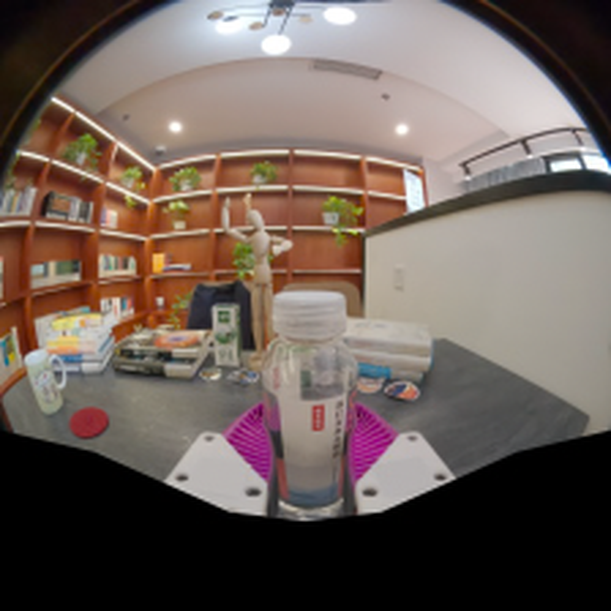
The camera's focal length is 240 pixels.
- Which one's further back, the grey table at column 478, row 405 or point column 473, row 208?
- point column 473, row 208
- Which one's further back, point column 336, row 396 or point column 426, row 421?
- point column 426, row 421
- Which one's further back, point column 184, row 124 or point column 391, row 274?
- point column 184, row 124
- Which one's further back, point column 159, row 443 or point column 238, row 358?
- point column 238, row 358
